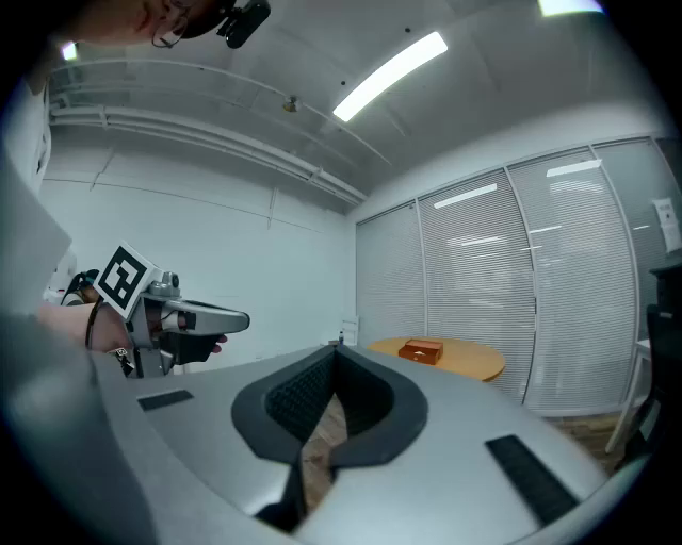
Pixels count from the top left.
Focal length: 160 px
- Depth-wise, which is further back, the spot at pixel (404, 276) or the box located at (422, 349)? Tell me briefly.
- The spot at pixel (404, 276), I'd say.
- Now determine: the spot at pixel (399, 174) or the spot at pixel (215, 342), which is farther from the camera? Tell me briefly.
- Looks like the spot at pixel (399, 174).
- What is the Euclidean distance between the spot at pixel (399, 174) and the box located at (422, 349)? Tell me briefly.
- It's about 2.34m.
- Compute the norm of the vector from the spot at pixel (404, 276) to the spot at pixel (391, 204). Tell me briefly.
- Looks like 1.05m.
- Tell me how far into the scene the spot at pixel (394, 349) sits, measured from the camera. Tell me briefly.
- I'd say 1.12m.
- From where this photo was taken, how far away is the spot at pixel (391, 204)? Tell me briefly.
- Roughly 2.18m from the viewpoint.
